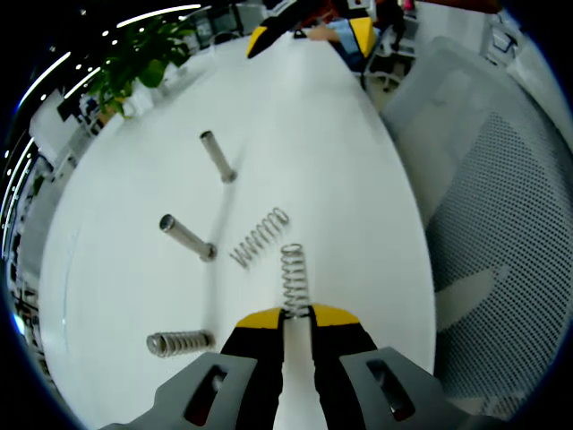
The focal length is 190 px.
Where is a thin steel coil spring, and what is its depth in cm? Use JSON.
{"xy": [295, 284], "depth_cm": 12.9}
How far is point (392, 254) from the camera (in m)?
0.131
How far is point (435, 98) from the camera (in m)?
0.137
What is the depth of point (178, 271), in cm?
14.3
